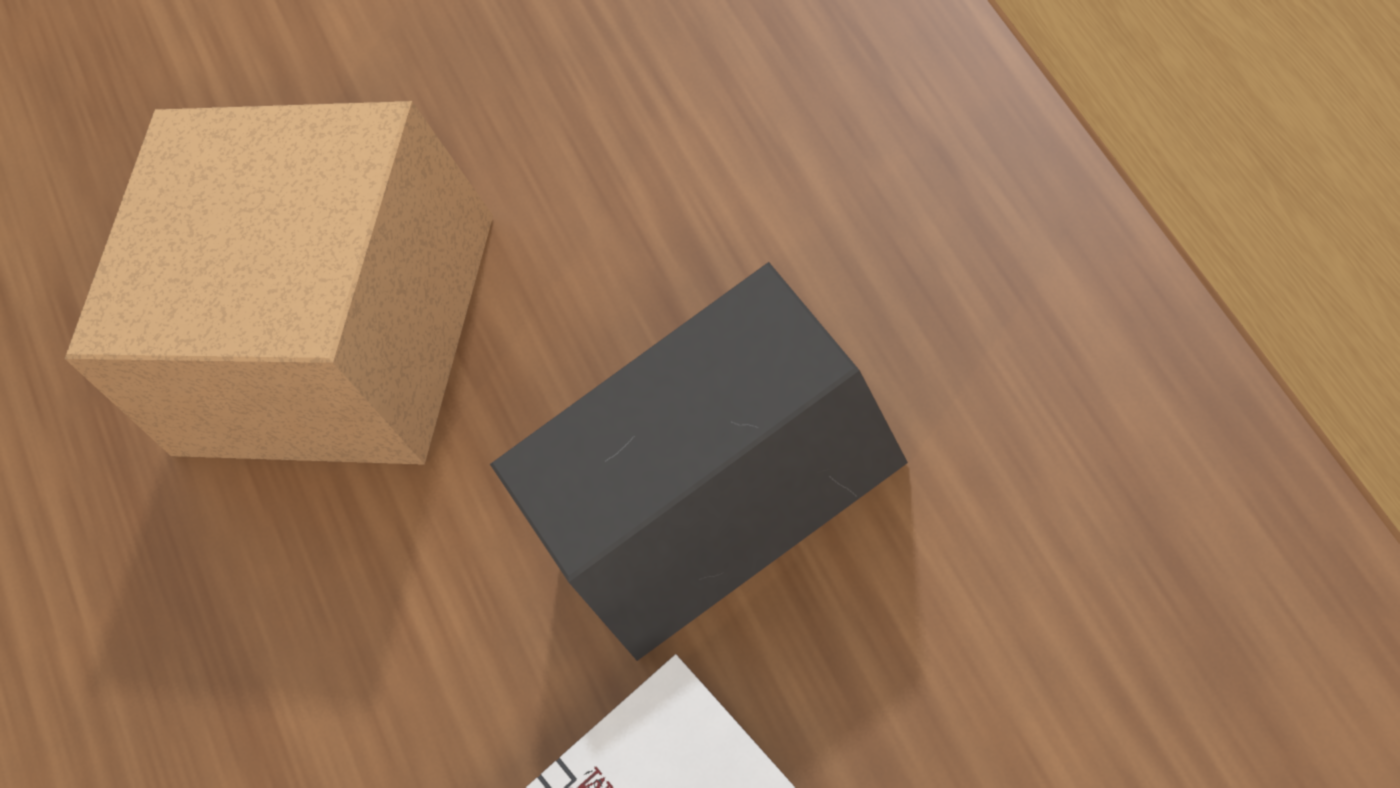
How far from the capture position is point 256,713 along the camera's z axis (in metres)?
0.533

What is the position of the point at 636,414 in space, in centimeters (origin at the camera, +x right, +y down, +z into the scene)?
(-1.4, 0.4, 48.6)

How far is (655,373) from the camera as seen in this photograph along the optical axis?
1.607 feet

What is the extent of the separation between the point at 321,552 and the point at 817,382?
14.3 centimetres

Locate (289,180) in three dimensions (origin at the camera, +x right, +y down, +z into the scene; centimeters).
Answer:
(-9.7, -5.1, 54.1)

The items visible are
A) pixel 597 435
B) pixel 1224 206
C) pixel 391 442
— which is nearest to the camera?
pixel 597 435

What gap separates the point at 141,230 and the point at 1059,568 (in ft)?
0.762

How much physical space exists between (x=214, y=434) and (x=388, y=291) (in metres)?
0.063

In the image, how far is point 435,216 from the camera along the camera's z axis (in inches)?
21.82

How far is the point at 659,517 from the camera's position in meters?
0.473

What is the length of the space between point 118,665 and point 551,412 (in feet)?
0.398

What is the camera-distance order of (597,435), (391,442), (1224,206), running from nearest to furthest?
(597,435)
(391,442)
(1224,206)

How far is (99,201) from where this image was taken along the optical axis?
0.632m

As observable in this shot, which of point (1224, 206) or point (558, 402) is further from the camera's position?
point (1224, 206)

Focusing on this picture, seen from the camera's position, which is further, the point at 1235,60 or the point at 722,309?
the point at 1235,60

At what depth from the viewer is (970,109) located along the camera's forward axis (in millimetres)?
552

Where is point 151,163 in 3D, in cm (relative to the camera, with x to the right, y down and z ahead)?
(-13.4, -5.6, 55.9)

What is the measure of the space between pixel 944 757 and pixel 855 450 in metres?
0.069

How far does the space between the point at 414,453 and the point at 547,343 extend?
0.139ft

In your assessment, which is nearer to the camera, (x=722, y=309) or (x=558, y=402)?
(x=722, y=309)

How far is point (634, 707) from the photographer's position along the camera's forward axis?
47.9cm

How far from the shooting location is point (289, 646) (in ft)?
1.768

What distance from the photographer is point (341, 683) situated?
1.736ft
